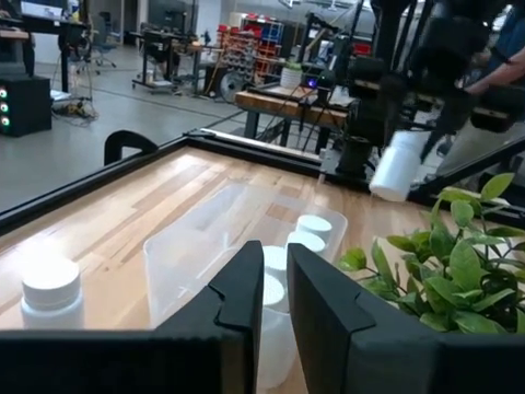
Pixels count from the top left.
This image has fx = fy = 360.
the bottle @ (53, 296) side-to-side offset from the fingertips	13.8 cm left
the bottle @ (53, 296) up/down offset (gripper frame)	8.4 cm down
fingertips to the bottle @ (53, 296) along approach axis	10.0 cm
